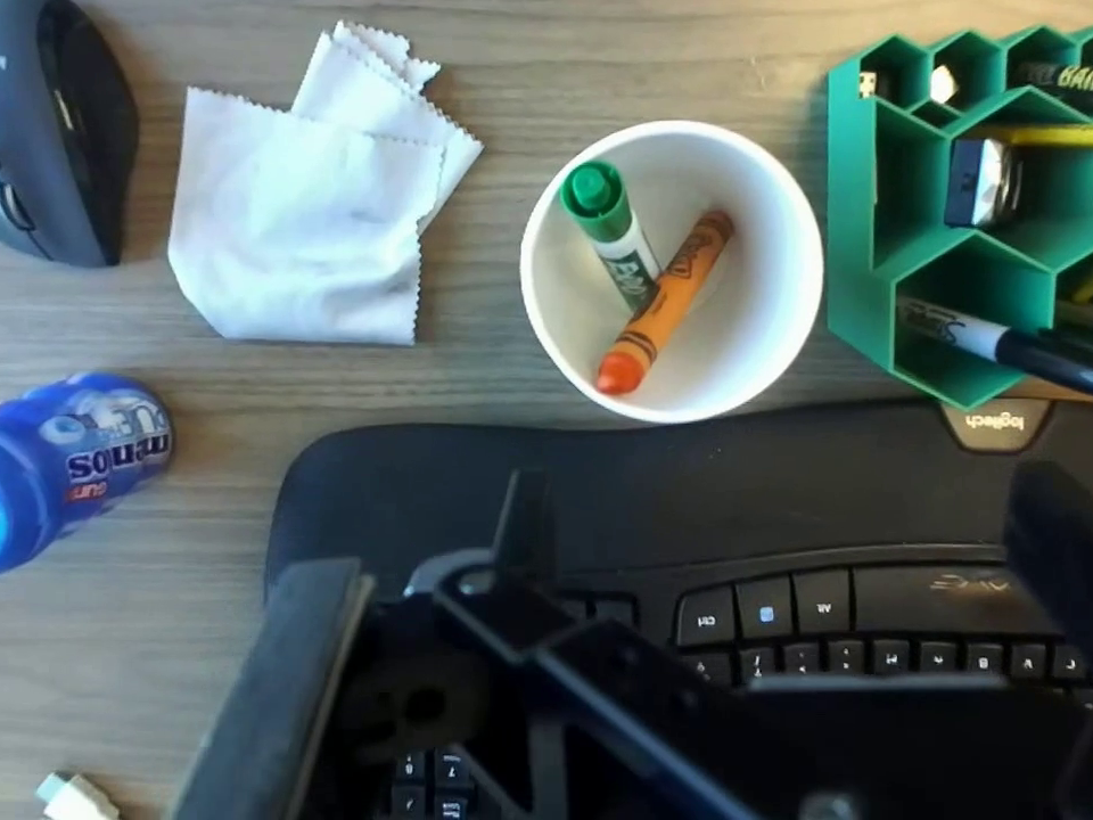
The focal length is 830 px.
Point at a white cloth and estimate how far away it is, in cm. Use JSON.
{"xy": [305, 216], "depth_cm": 34.3}
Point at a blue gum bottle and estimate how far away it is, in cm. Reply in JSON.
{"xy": [31, 473], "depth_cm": 28.4}
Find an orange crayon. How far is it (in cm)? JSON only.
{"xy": [673, 297], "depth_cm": 28.2}
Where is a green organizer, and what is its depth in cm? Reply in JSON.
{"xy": [856, 205], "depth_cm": 30.4}
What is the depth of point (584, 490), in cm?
35.8
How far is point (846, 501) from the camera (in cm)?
35.5
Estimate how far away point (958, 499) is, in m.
0.354
